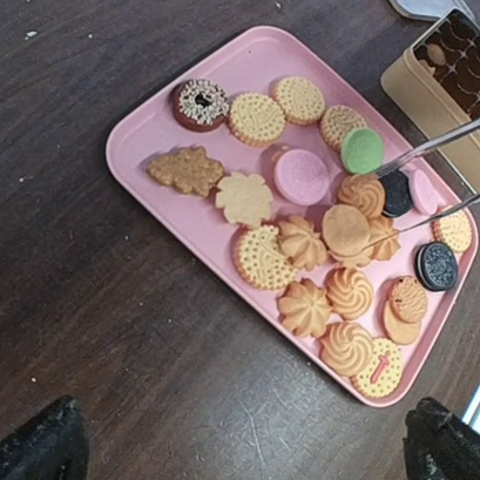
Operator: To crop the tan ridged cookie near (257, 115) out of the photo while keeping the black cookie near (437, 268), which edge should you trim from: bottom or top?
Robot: top
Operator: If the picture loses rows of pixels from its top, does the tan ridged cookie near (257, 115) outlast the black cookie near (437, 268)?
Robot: no
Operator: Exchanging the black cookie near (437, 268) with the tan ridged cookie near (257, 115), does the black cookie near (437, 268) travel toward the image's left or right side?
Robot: left
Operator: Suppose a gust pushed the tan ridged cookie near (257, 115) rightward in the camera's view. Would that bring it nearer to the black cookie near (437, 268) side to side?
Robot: yes
